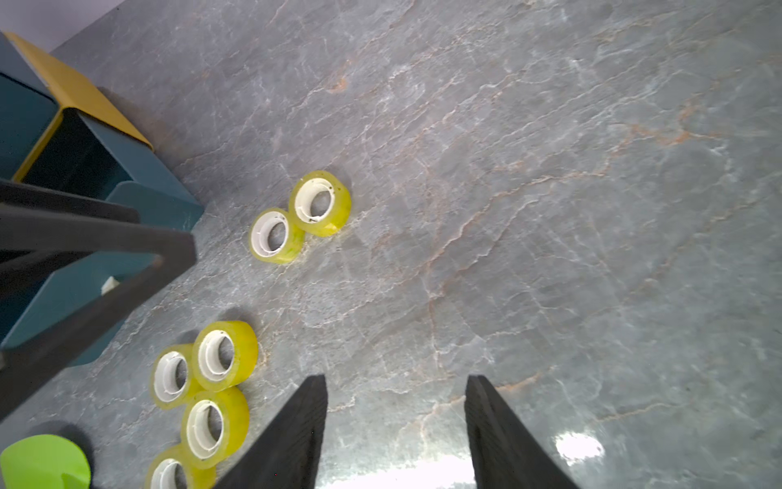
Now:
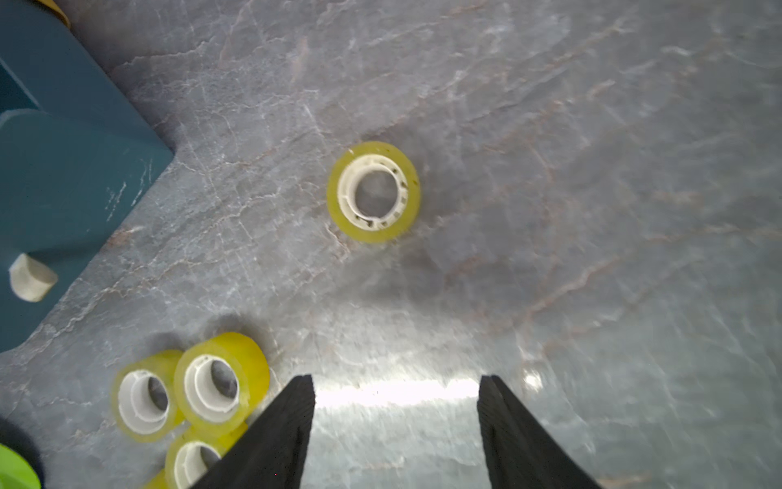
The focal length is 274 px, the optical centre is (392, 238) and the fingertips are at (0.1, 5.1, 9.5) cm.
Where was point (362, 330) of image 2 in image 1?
[319, 300]
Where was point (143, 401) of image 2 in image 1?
[170, 381]
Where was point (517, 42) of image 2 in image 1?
[397, 102]
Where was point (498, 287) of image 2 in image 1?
[406, 249]
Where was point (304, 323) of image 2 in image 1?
[281, 303]
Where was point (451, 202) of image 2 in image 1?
[370, 201]
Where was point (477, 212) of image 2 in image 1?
[386, 203]
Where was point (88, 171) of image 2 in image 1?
[154, 218]
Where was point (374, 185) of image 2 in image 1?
[322, 201]
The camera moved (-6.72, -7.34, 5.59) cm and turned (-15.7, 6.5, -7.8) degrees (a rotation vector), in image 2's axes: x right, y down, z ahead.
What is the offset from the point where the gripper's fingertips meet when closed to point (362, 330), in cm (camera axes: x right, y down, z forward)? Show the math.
Match in image 1: (319, 300)
Lens distortion: small
Without the rotation = (319, 300) rotated by (15.7, -6.5, 7.8) degrees = (283, 212)
Disparity in y = 212 - 330 = -118 px
Pixels from centre = 212 - 238 = -26 px
Depth = (focal length × move down - pixels from centre × move ahead) / disparity = (274 × (-7.34) - (-26) × 5.59) / (-118) = (-2011.16 - (-145.34)) / (-118) = -1865.82 / (-118) = 15.8 cm
Right of the camera ≈ -1.7 cm
Down from the camera ≈ 4.9 cm
From the fingertips = (right, down, depth) - fingertips = (-1.7, 4.9, 15.8) - (0.1, 5.1, 9.5) = (-1.8, -0.2, 6.3) cm
Between the fingers? no
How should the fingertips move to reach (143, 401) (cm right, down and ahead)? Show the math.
Match in image 1: (170, 381)
Lens distortion: small
Without the rotation = (170, 381) rotated by (15.7, -6.5, 7.8) degrees = (123, 273)
Disparity in y = 273 - 401 = -128 px
Pixels from centre = 273 - 238 = 35 px
Depth = (focal length × move down - pixels from centre × move ahead) / disparity = (274 × (-7.34) - 35 × 5.59) / (-128) = (-2011.16 - 195.65) / (-128) = -2206.81 / (-128) = 17.2 cm
Right of the camera ≈ -15.7 cm
Down from the camera ≈ 9.5 cm
From the fingertips = (right, down, depth) - fingertips = (-15.7, 9.5, 17.2) - (0.1, 5.1, 9.5) = (-15.8, 4.4, 7.7) cm
Between the fingers? no
